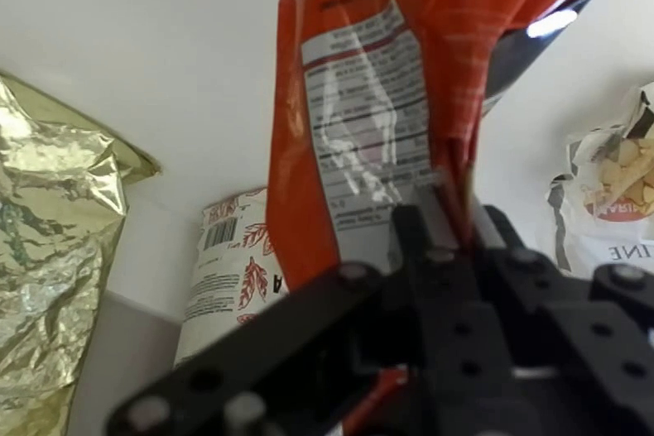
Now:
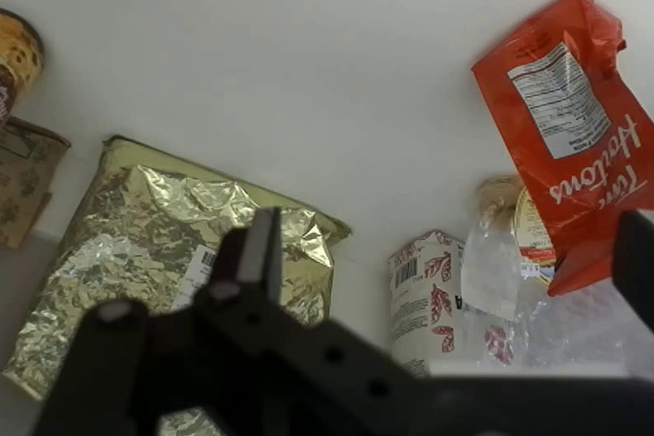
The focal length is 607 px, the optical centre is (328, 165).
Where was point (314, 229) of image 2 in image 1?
[108, 162]
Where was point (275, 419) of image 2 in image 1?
on the gripper
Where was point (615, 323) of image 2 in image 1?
hidden
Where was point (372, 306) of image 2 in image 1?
[171, 267]
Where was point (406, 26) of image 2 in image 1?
out of view
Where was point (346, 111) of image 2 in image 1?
[173, 13]
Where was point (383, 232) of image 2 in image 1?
[202, 179]
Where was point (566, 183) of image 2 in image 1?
moved
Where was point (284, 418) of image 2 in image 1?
on the gripper
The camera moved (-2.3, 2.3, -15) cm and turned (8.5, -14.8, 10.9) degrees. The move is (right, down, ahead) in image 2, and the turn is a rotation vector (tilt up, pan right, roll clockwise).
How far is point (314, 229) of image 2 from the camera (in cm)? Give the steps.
Same point in image 1: (108, 162)
Lens distortion: small
Corrected for the turn = (108, 162) rotated by (-8.5, 14.8, -10.9) degrees = (283, 276)
Shift in y = 276 - 229 = 47 px
Pixels from centre = 276 - 165 = 111 px
Depth = (focal length · move down - pixels from centre · move ahead) / shift = (607 · 2.3 - 111 · (-15)) / 47 = (1396.1 - (-1665)) / 47 = 3061.1 / 47 = 65.1 cm
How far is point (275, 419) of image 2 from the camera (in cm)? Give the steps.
Same point in image 1: it moves with the camera, so can't triangulate
Estimated depth ≈ 9.8 cm
